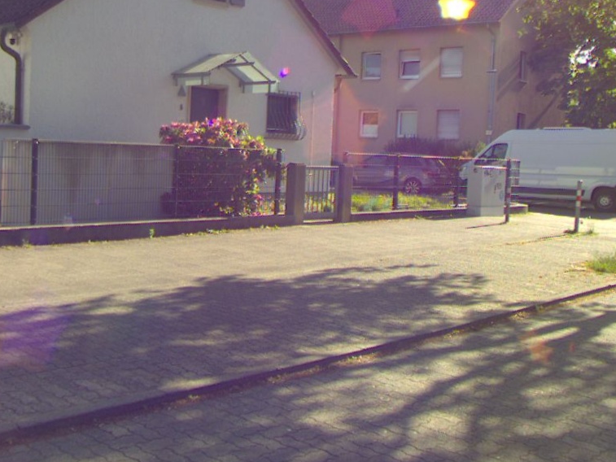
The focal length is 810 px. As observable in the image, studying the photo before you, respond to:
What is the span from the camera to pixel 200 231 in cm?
1177

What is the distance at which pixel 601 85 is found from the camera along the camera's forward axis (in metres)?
36.9

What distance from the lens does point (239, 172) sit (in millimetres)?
13029

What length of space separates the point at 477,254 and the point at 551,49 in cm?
2816

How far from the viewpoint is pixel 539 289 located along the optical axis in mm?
9231

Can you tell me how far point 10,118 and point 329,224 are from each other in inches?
221

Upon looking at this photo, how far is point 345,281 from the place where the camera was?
344 inches

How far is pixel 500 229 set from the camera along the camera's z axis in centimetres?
1516

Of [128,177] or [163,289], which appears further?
[128,177]

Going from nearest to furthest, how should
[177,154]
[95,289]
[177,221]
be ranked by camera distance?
[95,289] < [177,221] < [177,154]

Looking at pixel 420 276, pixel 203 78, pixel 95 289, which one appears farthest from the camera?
pixel 203 78

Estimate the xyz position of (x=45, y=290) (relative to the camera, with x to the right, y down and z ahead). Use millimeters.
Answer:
(-2364, 539, 7086)

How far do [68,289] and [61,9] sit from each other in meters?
7.36

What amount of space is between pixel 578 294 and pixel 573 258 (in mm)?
2686

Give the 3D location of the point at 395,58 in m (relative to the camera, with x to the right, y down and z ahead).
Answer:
(4.04, -7.95, 39.84)

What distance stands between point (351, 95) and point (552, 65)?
31.4ft

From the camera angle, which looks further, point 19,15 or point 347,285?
point 19,15

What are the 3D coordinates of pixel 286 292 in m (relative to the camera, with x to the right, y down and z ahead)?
(-0.22, 0.56, 7.87)

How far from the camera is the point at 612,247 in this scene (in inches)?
526

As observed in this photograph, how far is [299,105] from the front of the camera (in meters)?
18.3

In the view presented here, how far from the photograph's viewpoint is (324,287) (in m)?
8.40

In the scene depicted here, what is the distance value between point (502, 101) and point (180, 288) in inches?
1250
